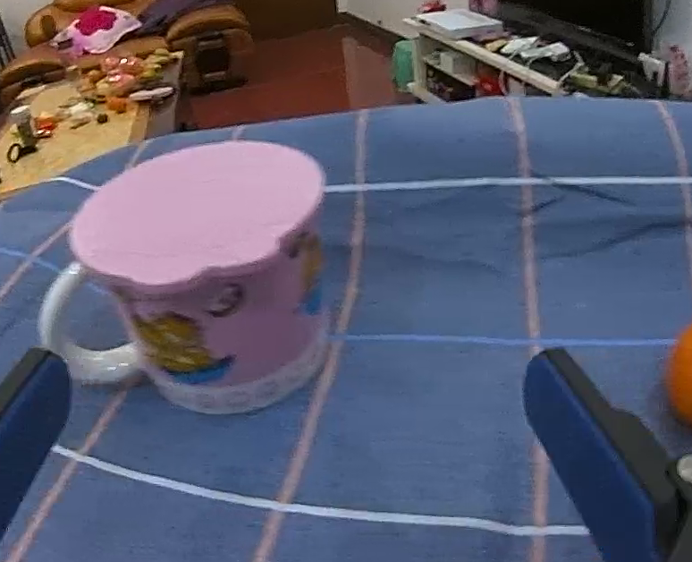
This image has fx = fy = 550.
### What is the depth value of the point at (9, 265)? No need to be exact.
Depth: 27 cm.

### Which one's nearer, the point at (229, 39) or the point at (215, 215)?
That's the point at (215, 215).

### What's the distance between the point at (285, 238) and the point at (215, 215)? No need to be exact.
The distance is about 3 cm.

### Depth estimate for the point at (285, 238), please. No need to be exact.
I'd say 18 cm.

